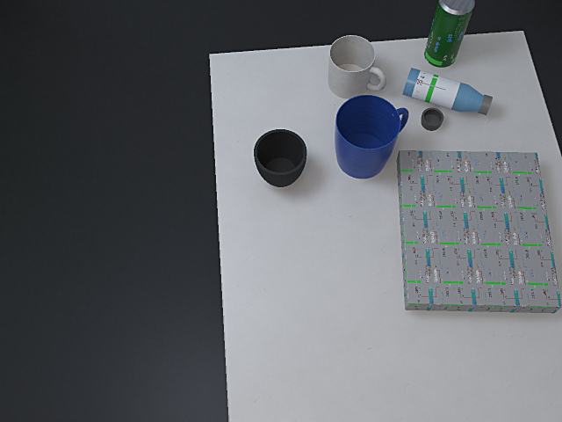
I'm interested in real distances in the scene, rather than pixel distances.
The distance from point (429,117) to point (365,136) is 11 centimeters.
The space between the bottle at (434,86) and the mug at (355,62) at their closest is 3 centimeters.
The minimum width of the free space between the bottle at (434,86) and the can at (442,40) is 4 centimeters.
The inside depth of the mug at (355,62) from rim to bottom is 7 centimeters.
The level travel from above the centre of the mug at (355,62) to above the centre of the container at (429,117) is 15 centimeters.
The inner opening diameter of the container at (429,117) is 3 centimeters.
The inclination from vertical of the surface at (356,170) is 7 deg.
